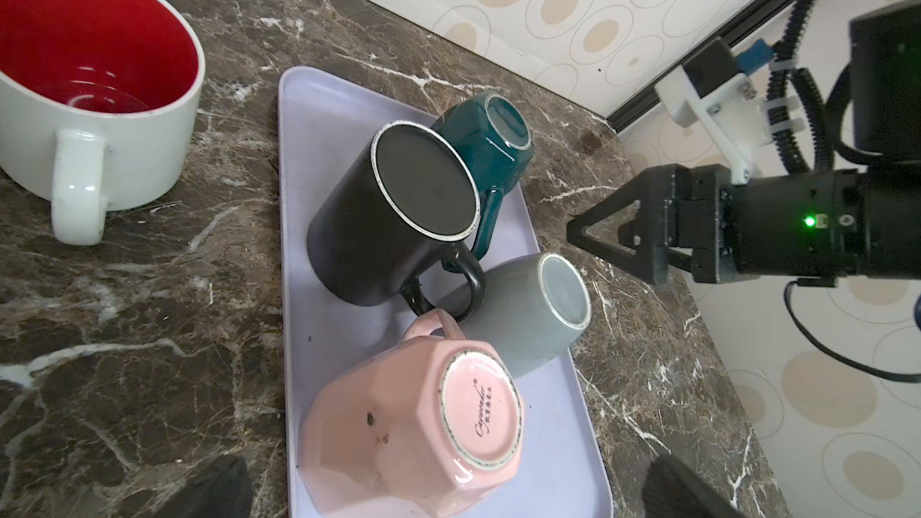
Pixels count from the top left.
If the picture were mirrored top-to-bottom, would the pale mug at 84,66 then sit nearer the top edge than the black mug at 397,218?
No

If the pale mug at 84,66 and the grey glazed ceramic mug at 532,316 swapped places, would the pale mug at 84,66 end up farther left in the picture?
No

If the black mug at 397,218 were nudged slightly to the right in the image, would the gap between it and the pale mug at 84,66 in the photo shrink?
No

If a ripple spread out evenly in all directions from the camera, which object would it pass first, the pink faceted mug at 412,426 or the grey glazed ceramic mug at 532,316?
The pink faceted mug

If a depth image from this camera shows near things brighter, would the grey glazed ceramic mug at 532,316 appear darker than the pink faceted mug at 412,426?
Yes

